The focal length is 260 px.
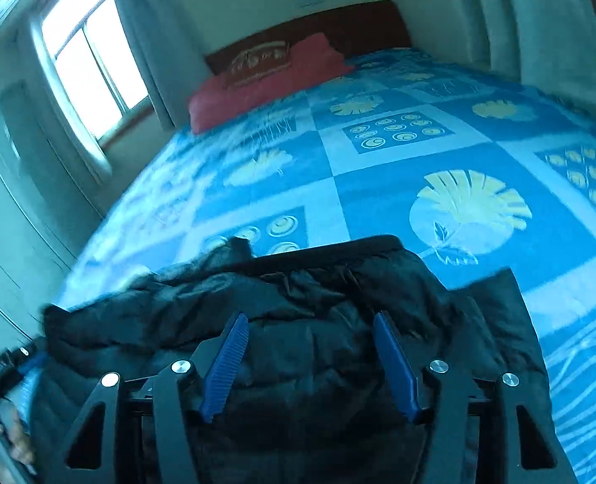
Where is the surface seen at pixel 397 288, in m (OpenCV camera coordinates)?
(0.067, 0.031, 0.164)

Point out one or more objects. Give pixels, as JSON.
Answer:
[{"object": "collar band", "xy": [332, 250]}, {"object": "dark headboard", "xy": [353, 24]}]

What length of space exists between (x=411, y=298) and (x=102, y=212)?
277.0 centimetres

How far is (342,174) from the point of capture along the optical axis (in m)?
0.335

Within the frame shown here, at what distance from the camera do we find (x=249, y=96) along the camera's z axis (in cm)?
99.3

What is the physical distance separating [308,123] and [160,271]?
0.441 meters

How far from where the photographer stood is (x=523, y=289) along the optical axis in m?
0.136

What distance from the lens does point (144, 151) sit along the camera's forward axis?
5.391ft

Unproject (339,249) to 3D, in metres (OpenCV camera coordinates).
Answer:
(0.033, 0.006, 0.203)

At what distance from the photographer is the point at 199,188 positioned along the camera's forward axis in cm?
51.7

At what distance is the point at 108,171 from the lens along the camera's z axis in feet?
5.568

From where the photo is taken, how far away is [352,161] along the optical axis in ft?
1.151

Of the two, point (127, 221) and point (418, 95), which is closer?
point (418, 95)

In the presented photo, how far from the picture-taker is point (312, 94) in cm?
80.5

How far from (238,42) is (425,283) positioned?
1.606m

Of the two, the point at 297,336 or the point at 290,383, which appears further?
the point at 297,336

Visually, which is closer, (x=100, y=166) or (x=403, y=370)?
(x=403, y=370)

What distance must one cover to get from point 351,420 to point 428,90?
0.682 metres
